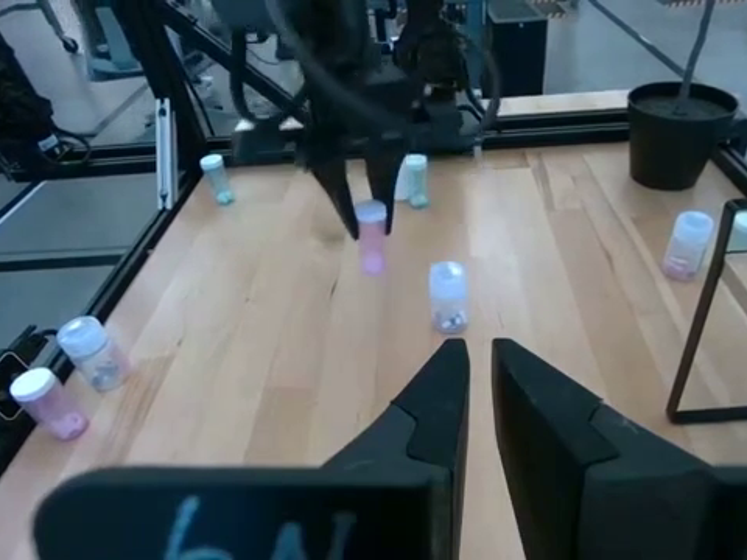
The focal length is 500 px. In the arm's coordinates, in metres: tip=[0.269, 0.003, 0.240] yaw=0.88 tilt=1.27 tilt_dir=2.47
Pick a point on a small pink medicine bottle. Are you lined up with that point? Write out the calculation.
Small pink medicine bottle: at (38, 391)
Spot straight below the gripper: below the picture
Error right in the picture ≈ -0.316 m
Error up in the picture ≈ 0.161 m
Picture right, in the arm's axes = (cos(yaw), sin(yaw)) = (cos(0.88), sin(0.88)) = (0.637, 0.771)
Picture up, in the arm's axes = (-sin(yaw), cos(yaw)) = (-0.771, 0.637)
Move = error right × picture right + error up × picture up = -0.316 × (0.637, 0.771) + 0.161 × (-0.771, 0.637) = (-0.325, -0.141) m
New position = tip + move = (0.269, 0.003) + (-0.325, -0.141) = (-0.056, -0.138) m
Distance to move = √((-0.325)² + (-0.141)²) = 0.354 m
Lined up (within 0.02 m)? 0.354 ≥ 0.02, so no
